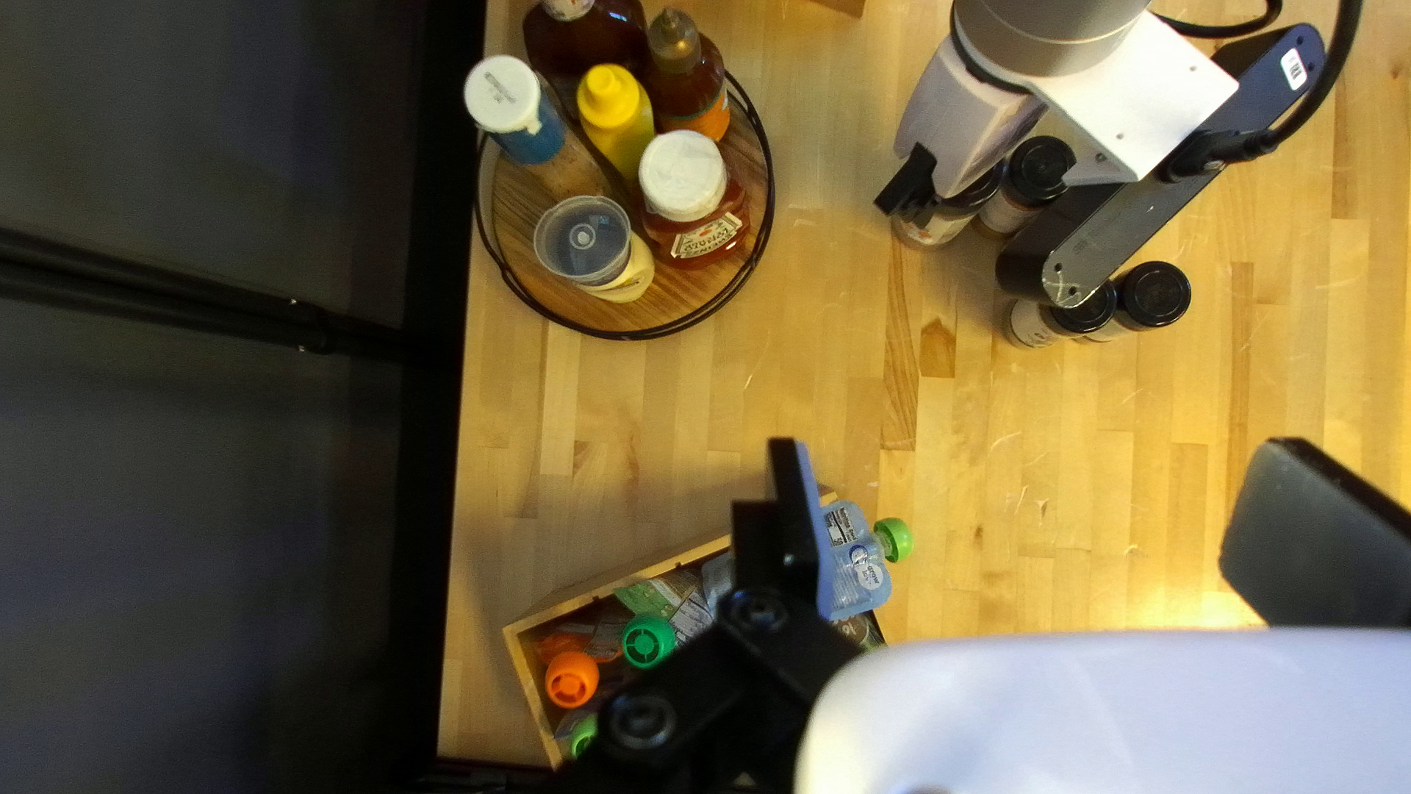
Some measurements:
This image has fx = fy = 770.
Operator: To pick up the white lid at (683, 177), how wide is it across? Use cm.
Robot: 5 centimeters.
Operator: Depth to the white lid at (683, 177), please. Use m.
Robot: 0.47 meters.
